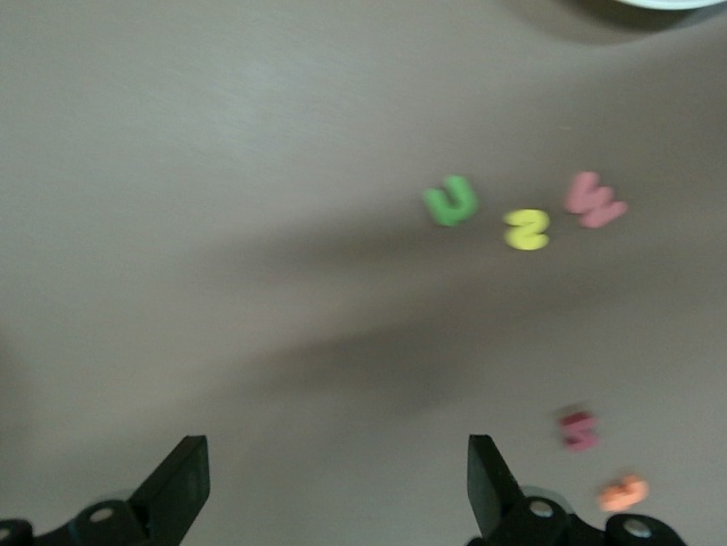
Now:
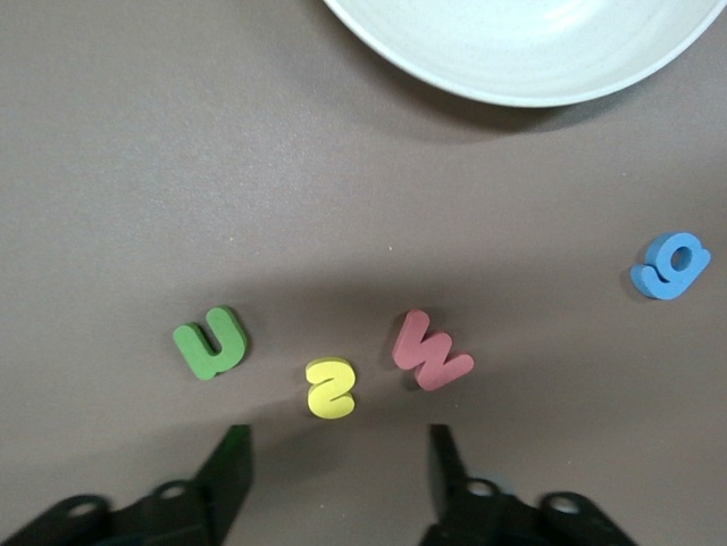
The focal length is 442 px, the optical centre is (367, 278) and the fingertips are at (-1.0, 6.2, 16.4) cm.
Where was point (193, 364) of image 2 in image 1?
[440, 215]
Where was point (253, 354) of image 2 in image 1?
[479, 208]
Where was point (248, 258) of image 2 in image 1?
[476, 140]
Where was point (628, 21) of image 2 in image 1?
out of view
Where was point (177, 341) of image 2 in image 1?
[428, 199]
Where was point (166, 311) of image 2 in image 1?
[421, 180]
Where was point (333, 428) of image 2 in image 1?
[531, 257]
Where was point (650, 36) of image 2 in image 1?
out of view
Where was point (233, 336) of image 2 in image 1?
[469, 194]
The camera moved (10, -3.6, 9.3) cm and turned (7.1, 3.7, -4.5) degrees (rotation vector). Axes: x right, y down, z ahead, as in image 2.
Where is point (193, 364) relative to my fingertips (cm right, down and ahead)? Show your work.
In image 1: (440, 215)
Lens distortion: small
Without the rotation = (440, 215) rotated by (-7.1, -3.7, 4.5) degrees = (413, 275)
Parallax in x = 413 - 193 = 220 px
Pixels from centre = 413 - 367 = 46 px
Depth = (focal length * move right - pixels from centre * move ahead) / parallax = (442 * 10 - 46 * 9.3) / 220 = (4420 - 427.8) / 220 = 3992.2 / 220 = 18.1 cm
Right of the camera = (x - centre x) * depth / focal length = (193 - 367) * 18.1 / 442 = -7.1 cm
Down from the camera = (y - centre y) * depth / focal length = (364 - 278) * 18.1 / 442 = 3.5 cm
Offset = (right, down, depth) - fingertips = (-7.1, 3.5, 18.1) - (-1.0, 6.2, 16.4) = (-6.1, -2.7, 1.7) cm
Is that point where the fingertips would close? no
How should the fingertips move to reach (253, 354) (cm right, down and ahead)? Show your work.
In image 1: (479, 208)
Lens distortion: small
Without the rotation = (479, 208) rotated by (-7.1, -3.7, 4.5) degrees = (451, 272)
Parallax in x = 451 - 253 = 198 px
Pixels from centre = 451 - 367 = 84 px
Depth = (focal length * move right - pixels from centre * move ahead) / parallax = (442 * 10 - 84 * 9.3) / 198 = (4420 - 781.2) / 198 = 3638.8 / 198 = 18.4 cm
Right of the camera = (x - centre x) * depth / focal length = (253 - 367) * 18.4 / 442 = -4.7 cm
Down from the camera = (y - centre y) * depth / focal length = (354 - 278) * 18.4 / 442 = 3.2 cm
Offset = (right, down, depth) - fingertips = (-4.7, 3.2, 18.4) - (-1.0, 6.2, 16.4) = (-3.7, -3.0, 2.0) cm
Is that point where the fingertips would close? no
